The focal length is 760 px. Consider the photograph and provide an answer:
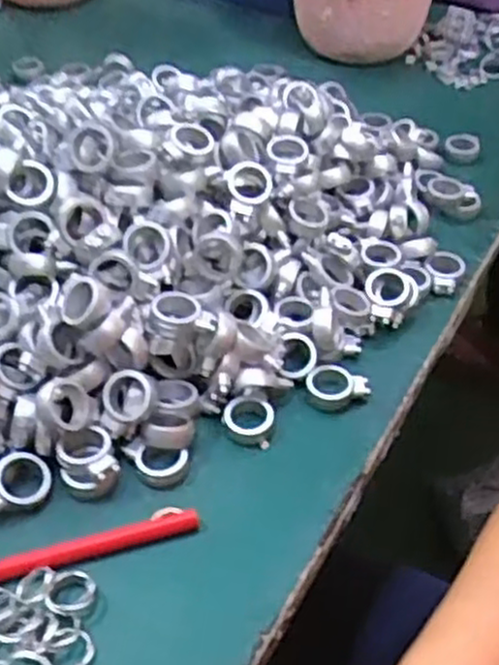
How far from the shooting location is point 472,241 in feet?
1.667

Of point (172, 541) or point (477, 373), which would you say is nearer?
point (172, 541)

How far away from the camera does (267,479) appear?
0.373 m

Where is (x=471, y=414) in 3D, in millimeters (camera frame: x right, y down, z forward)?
(394, 148, 1320)

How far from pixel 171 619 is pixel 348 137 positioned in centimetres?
31.2

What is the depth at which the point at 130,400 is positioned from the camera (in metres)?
0.379

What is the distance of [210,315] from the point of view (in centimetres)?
39.0

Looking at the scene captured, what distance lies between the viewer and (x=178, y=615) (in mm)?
319

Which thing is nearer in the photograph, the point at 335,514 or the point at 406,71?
the point at 335,514

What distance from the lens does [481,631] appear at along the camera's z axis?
0.269 metres

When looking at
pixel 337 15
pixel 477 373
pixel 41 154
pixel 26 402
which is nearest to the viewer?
pixel 26 402

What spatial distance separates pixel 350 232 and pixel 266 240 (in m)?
0.067

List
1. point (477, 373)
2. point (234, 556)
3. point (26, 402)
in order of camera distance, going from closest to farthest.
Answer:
point (234, 556) → point (26, 402) → point (477, 373)

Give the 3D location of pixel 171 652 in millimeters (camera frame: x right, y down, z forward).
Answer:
(-33, 134, 307)

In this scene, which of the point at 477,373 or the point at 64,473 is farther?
the point at 477,373

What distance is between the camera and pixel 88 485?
1.176 feet

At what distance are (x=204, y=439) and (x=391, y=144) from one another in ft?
0.861

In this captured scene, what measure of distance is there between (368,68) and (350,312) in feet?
1.069

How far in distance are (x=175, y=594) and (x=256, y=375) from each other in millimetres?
121

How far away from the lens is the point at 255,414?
0.402 meters

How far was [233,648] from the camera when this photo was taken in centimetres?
30.8

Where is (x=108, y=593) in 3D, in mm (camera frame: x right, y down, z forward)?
(-62, 116, 326)

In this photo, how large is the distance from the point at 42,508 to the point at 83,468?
0.028 meters
